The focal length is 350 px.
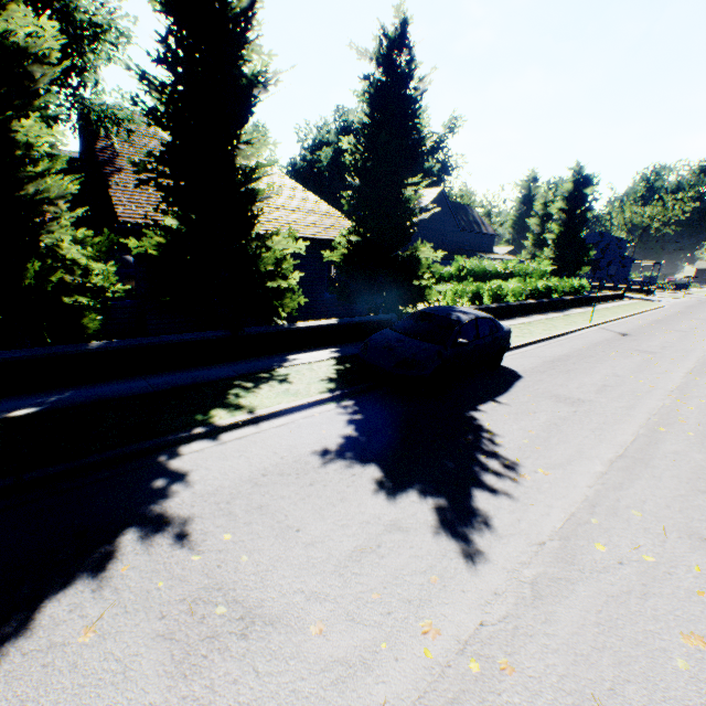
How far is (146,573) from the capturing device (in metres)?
3.24

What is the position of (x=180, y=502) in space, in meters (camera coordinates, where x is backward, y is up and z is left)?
(-4.16, -1.76, 2.03)

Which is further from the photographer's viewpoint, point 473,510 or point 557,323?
point 557,323

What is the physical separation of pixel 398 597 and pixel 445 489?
1754mm

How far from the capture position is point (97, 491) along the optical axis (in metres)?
4.27

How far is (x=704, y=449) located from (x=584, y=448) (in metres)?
2.21

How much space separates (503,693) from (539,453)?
3.79 m

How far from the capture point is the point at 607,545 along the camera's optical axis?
3855mm

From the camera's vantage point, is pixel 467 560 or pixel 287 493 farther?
pixel 287 493

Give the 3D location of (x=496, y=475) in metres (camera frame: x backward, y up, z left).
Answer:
(-5.00, -1.74, -2.04)

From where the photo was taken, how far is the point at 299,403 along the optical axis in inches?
267

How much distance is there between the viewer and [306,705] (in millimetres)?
2354

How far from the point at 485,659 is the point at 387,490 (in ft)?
6.68

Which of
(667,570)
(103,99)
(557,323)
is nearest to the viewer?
(667,570)

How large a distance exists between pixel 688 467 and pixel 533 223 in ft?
234

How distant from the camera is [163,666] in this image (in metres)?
2.52

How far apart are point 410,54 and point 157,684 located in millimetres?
16089

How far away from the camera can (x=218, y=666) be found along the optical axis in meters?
2.54

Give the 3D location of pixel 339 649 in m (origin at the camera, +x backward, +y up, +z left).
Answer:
(-2.70, -2.26, 0.11)

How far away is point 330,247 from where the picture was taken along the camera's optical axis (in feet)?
49.1

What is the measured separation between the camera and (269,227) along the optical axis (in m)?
13.4

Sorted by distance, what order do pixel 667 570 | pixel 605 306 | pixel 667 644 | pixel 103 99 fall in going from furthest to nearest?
pixel 605 306 > pixel 103 99 > pixel 667 570 > pixel 667 644

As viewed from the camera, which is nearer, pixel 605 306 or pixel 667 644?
pixel 667 644
